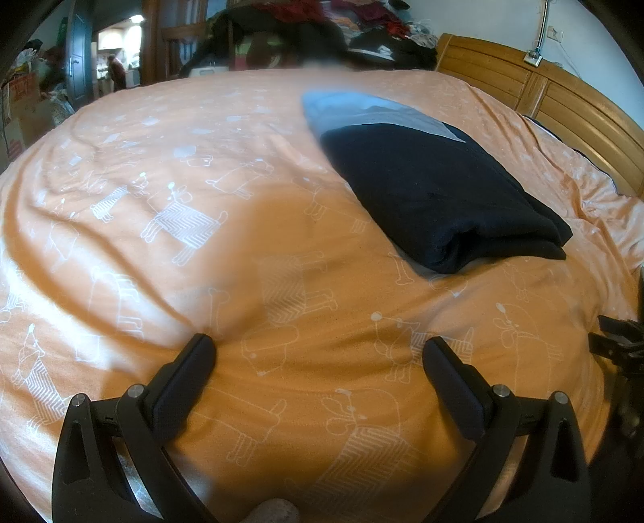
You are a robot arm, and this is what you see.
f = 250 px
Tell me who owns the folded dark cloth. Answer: Can't tell from the photo.
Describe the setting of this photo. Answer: It is a cluttered bedroom, seen from just above a bed with a wooden headboard.
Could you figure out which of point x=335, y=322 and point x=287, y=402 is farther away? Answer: point x=335, y=322
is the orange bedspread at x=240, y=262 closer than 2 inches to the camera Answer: nope
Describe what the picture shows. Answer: A folded black and light blue cloth lies on a bed with a shiny orange cover printed with white cartoon animals, with black gripper jaws in the foreground and a pile of clothes behind the bed.
